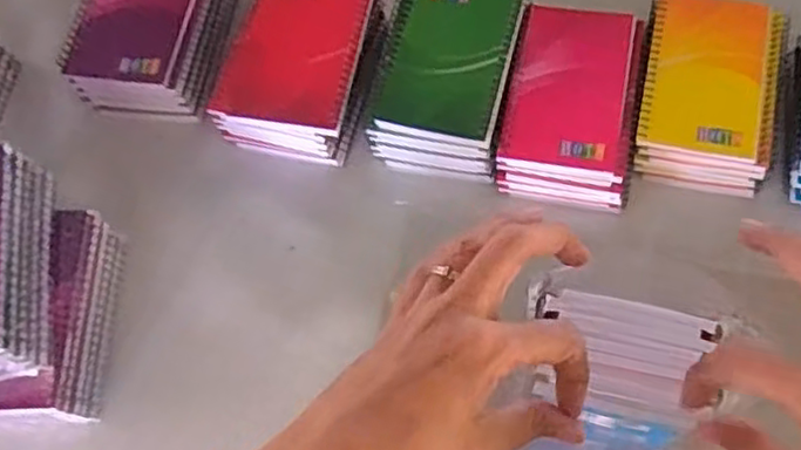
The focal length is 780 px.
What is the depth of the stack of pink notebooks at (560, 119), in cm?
57.4
